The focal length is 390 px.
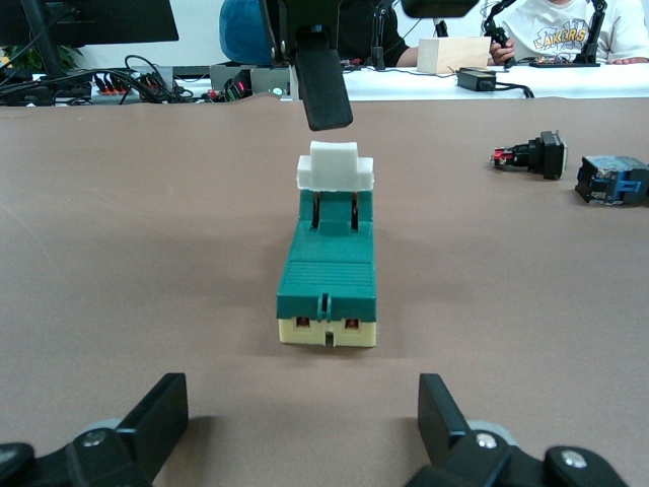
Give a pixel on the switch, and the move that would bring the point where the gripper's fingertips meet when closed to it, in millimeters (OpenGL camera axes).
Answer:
(327,275), offset (10, 50, -16)

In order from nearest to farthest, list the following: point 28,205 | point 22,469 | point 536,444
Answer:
point 22,469 → point 536,444 → point 28,205

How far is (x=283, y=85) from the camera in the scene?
2.692ft

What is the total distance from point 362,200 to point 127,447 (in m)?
0.159

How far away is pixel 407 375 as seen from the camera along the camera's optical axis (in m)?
0.166

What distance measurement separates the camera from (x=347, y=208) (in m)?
0.220

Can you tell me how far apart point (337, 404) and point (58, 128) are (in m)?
0.645

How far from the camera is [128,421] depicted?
4.58 inches

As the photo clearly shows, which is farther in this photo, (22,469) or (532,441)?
(532,441)

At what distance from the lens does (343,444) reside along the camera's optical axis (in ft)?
0.457

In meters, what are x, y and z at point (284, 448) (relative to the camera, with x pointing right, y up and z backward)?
(-0.015, -0.071, -0.138)

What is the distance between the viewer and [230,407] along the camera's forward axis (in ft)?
0.505

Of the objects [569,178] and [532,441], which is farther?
[569,178]

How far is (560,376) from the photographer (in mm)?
163

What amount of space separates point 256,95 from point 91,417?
0.761 m

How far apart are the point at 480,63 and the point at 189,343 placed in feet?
4.578

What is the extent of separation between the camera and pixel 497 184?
356 millimetres

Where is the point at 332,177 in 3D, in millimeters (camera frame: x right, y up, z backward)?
(2, 39, -220)
